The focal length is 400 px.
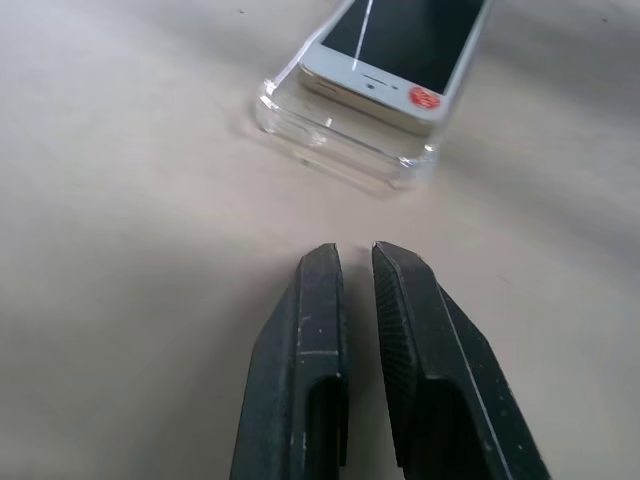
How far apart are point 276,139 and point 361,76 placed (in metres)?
0.036

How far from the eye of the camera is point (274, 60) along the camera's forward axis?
0.141 metres

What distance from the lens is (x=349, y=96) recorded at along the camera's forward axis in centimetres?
12.5

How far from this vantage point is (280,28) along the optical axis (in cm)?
15.1

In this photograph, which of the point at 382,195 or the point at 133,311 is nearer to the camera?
the point at 133,311

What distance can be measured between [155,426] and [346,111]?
101mm

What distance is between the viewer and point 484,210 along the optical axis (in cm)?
12.5

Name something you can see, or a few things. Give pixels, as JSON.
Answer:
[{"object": "clear plastic phone case", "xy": [340, 149]}]

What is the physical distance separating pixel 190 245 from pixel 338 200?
4.7 centimetres

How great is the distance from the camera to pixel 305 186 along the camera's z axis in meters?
0.124

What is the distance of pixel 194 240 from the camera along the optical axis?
11.3 cm

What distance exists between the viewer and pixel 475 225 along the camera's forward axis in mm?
128

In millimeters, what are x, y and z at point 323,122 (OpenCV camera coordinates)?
(1, -37, 122)

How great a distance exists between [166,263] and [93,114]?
52 millimetres

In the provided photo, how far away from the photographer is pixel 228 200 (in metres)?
0.123

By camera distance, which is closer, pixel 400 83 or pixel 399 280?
pixel 399 280

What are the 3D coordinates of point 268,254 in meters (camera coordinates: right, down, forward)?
(-0.015, 0.004, 0.116)

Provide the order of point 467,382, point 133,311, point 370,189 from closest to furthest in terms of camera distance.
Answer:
point 467,382, point 133,311, point 370,189
